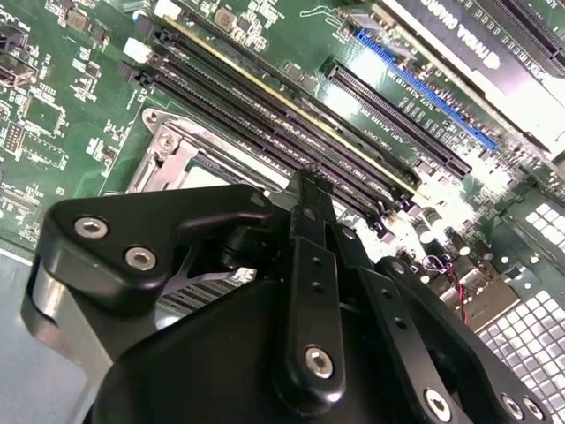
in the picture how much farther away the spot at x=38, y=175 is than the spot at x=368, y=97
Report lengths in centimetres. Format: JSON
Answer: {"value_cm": 2.7}
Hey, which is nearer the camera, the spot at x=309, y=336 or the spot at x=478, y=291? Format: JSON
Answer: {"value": "spot at x=309, y=336"}
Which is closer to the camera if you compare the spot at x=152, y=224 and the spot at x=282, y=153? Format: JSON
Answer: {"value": "spot at x=152, y=224"}
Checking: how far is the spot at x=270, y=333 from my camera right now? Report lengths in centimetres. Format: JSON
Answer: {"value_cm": 7.5}
